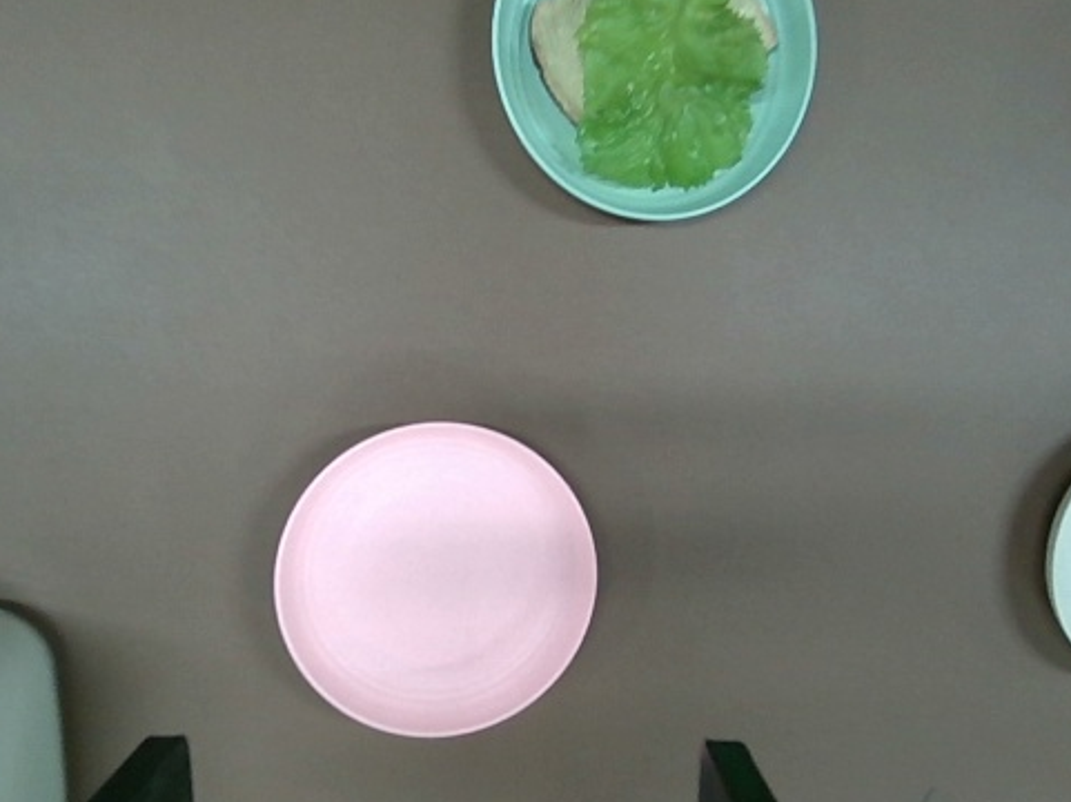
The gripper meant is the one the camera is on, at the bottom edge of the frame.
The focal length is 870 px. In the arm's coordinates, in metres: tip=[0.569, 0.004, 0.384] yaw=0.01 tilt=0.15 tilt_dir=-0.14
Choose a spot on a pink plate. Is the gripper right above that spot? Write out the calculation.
Pink plate: pixel (435, 569)
Spot straight below the gripper: (394, 500)
Gap right in the picture: about 0.025 m
Gap up in the picture: about -0.045 m
Picture right, in the arm's axes = (cos(yaw), sin(yaw)) = (cos(0.01), sin(0.01)) = (1.000, 0.010)
Picture up, in the arm's axes = (-sin(yaw), cos(yaw)) = (-0.010, 1.000)
Move = gap right * picture right + gap up * picture up = 0.025 * (1.000, 0.010) + (-0.045) * (-0.010, 1.000) = (0.025, -0.045) m
Goal = tip + move = (0.569, 0.004) + (0.025, -0.045) = (0.594, -0.041) m
Length of the move = sqrt(0.025^2 + (-0.045)^2) = 0.051 m
Lined up (within 0.02 m)? 0.051 >= 0.02, so no
